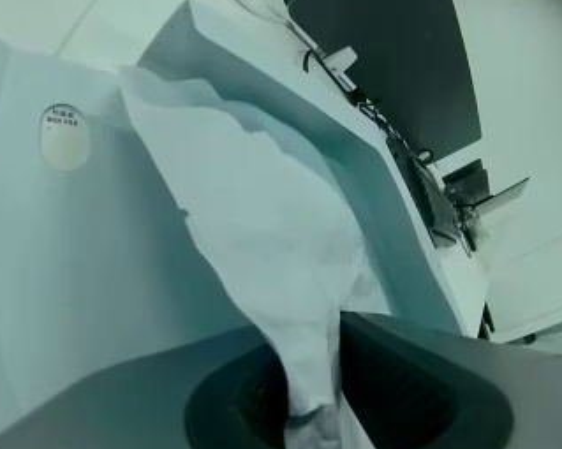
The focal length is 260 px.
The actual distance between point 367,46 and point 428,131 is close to 40.7 centimetres.
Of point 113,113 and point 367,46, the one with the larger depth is point 367,46.
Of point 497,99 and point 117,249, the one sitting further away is point 497,99.
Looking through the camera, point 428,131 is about 67.2 centimetres away.
